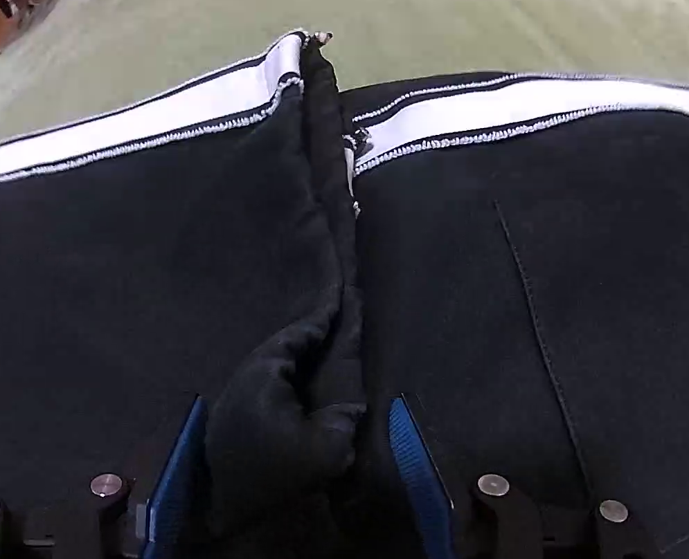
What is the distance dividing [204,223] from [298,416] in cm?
8.7

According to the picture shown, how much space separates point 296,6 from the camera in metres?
0.34

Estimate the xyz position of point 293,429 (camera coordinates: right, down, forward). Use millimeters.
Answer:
(-13, 39, 106)

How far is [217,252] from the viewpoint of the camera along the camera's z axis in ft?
0.50

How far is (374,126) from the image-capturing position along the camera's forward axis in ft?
0.60

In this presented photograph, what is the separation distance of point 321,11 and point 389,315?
312 millimetres

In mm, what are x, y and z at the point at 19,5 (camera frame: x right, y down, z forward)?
(-857, -777, 732)

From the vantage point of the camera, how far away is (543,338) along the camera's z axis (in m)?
0.12

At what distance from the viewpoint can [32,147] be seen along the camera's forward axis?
0.681ft

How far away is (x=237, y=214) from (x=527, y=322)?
0.11 metres

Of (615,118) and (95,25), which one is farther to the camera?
(95,25)

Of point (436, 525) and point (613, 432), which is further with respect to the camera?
point (613, 432)

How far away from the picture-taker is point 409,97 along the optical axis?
0.19 meters

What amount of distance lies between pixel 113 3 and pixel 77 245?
0.62 metres

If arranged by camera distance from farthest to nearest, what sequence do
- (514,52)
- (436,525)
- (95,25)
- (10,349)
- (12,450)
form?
(95,25) > (514,52) > (10,349) > (12,450) > (436,525)

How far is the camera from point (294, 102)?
162 millimetres

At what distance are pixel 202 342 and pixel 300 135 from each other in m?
0.09

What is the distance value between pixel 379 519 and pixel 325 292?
0.07 meters

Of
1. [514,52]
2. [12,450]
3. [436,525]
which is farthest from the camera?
[514,52]

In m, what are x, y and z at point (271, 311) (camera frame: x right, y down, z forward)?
(-0.024, 0.011, 0.140)

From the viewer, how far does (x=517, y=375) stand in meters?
0.12

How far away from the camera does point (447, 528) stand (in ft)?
0.22

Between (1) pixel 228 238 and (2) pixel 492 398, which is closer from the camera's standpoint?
(2) pixel 492 398
